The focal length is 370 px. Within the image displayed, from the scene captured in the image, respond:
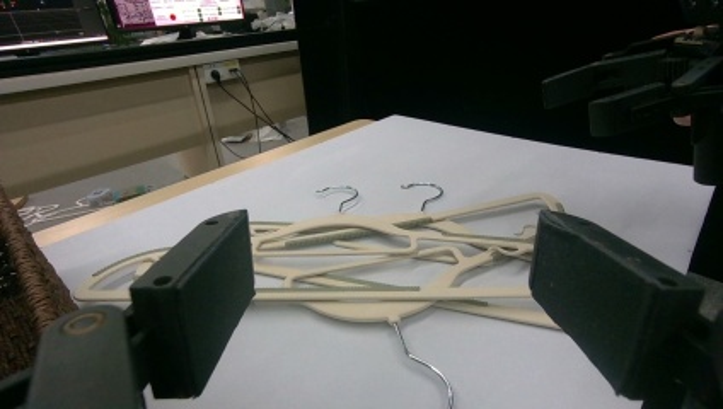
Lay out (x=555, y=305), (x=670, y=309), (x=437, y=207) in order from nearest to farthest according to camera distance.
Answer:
1. (x=670, y=309)
2. (x=555, y=305)
3. (x=437, y=207)

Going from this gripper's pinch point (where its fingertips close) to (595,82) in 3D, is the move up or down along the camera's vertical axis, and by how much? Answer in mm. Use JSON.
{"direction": "up", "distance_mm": 105}

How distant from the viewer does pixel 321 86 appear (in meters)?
1.507

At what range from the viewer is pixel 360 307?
0.285 metres

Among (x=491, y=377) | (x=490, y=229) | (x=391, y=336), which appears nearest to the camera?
(x=491, y=377)

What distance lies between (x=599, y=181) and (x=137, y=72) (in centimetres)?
149.3

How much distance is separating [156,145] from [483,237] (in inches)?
60.87

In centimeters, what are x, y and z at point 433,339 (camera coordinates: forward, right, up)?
(25.8, 5.0, -9.5)

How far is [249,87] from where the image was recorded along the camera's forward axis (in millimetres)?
1687

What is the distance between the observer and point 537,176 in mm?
469

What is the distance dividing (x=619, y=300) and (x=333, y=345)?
0.215 meters

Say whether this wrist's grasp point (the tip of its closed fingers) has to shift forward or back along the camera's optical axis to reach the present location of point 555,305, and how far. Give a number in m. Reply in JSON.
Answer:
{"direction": "back", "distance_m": 0.023}

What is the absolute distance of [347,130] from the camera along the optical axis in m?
0.738

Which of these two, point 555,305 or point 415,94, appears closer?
point 555,305

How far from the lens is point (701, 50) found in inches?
9.77

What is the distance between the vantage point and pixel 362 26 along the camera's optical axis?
1.390 meters

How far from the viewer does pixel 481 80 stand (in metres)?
1.092

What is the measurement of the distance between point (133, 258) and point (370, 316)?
248 mm

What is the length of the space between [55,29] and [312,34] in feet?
4.579

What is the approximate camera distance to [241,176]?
20.68 inches

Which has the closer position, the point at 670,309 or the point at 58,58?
the point at 670,309

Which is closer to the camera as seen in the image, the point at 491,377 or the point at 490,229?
the point at 491,377

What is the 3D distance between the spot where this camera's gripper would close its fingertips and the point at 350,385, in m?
0.158

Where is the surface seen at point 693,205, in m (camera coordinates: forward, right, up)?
(0.388, 0.350, -0.001)

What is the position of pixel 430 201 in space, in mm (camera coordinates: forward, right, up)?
(428, 80, 3)

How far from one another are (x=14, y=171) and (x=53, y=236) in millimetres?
1146

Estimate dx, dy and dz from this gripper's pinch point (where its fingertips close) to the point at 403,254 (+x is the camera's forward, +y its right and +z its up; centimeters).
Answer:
(22.9, 2.9, -3.9)
